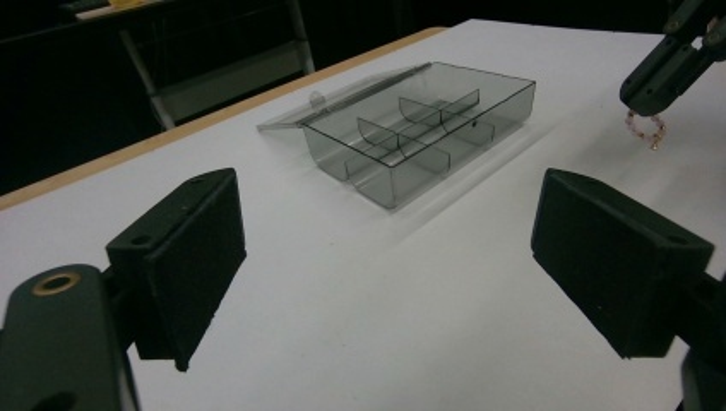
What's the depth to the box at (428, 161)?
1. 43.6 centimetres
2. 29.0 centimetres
2
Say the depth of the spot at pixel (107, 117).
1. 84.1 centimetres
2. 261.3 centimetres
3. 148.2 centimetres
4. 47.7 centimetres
3
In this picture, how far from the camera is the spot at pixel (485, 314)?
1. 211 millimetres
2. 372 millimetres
1
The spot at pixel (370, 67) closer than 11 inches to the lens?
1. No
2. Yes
1
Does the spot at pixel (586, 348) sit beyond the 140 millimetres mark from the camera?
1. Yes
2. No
1
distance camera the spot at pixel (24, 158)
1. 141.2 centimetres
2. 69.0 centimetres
1
